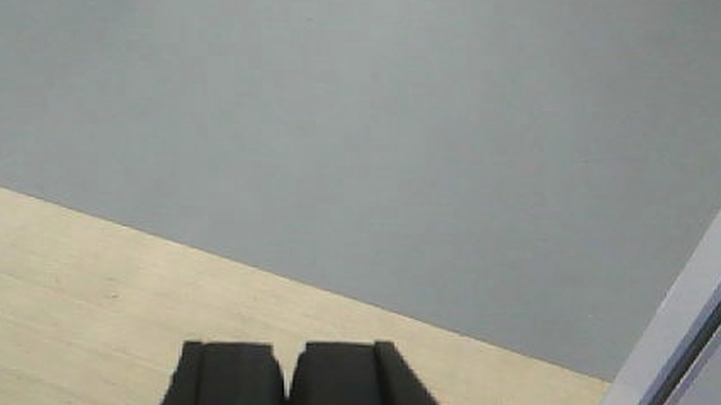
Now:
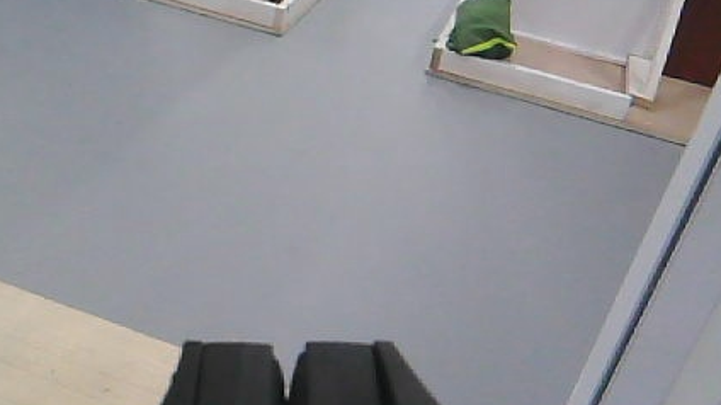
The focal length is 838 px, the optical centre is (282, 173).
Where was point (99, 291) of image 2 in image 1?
[100, 189]
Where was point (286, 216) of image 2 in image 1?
[293, 94]
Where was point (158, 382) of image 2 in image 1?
[168, 287]
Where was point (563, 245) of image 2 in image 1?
[590, 108]
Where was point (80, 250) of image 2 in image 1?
[77, 145]
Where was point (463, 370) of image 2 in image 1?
[486, 251]
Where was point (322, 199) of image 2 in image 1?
[331, 72]
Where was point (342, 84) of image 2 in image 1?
out of view
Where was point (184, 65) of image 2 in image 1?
out of view
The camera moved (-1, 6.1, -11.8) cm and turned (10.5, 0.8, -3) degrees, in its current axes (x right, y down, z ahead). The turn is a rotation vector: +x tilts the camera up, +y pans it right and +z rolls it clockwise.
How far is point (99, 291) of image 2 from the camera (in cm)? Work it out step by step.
Same point in image 1: (100, 189)
Lens distortion: small
With the camera's turn undone = (100, 189) rotated by (-10.5, -0.8, 3) degrees = (79, 335)
Shift in y = 335 - 291 = 44 px
Pixels from centre = 335 - 173 = 162 px
Depth = (focal length * move down - pixels from centre * move ahead) / shift = (838 * 6.1 - 162 * (-11.8)) / 44 = (5111.8 - (-1911.6)) / 44 = 7023.4 / 44 = 159.6 cm
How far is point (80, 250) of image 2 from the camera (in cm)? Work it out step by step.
Same point in image 1: (77, 145)
Lens distortion: small
With the camera's turn undone = (77, 145) rotated by (-10.5, -0.8, 3) degrees = (60, 288)
Shift in y = 288 - 250 = 38 px
Pixels from centre = 288 - 173 = 115 px
Depth = (focal length * move down - pixels from centre * move ahead) / shift = (838 * 6.1 - 115 * (-11.8)) / 38 = (5111.8 - (-1357)) / 38 = 6468.8 / 38 = 170.2 cm
